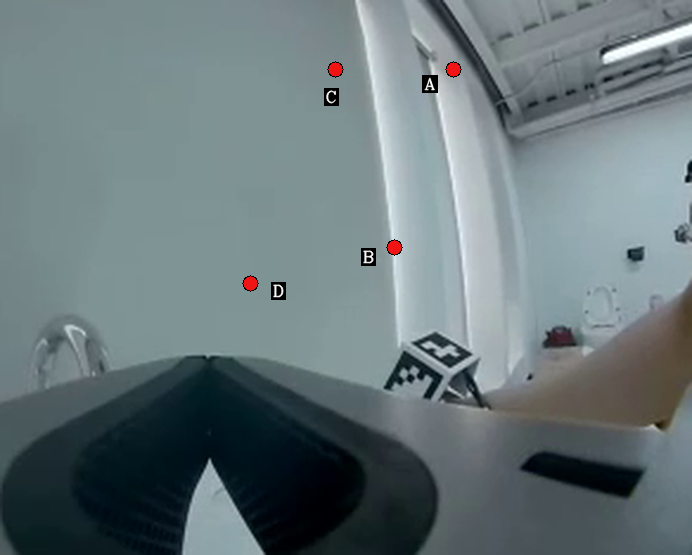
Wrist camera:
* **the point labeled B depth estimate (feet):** 4.8
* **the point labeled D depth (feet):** 2.6
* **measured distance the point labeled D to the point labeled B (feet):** 2.6
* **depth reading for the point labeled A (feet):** 7.6
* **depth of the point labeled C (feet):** 4.0
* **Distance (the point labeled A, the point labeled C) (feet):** 5.0
